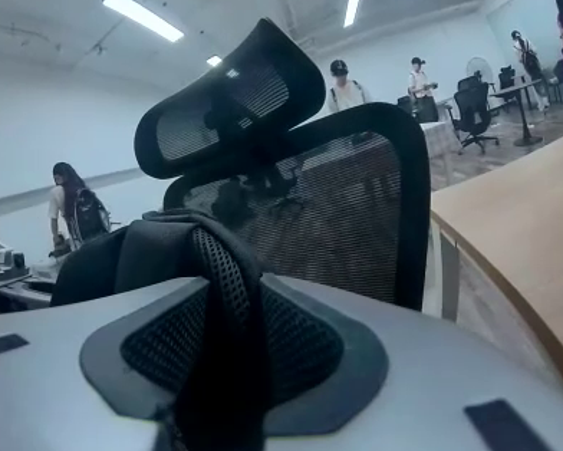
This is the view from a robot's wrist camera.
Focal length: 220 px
- Is the spot at pixel x=158, y=46 nearer than 460 centimeters to the camera or not?
- Yep.
- Is the spot at pixel x=411, y=220 nearer than 62 centimeters to the camera or not?
- Yep.
- Is the spot at pixel x=415, y=131 nearer than 40 centimeters to the camera or not?
- Yep.
- Is the spot at pixel x=183, y=197 nearer than 100 centimeters to the camera or not?
- Yep.
- Is the spot at pixel x=155, y=28 nearer than 360 centimeters to the camera or not?
- Yep.
